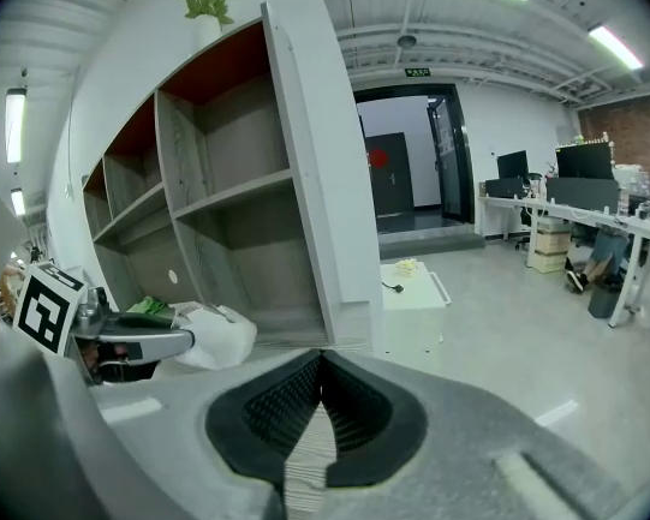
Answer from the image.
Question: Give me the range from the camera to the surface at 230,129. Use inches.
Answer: 12.7 inches.

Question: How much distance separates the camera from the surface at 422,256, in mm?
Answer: 2315 millimetres.

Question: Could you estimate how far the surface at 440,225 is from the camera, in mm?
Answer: 2668 millimetres.

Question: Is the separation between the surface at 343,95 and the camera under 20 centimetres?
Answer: Nope.

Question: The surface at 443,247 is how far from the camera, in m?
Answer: 2.351 metres.

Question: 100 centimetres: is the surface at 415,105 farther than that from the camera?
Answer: Yep.

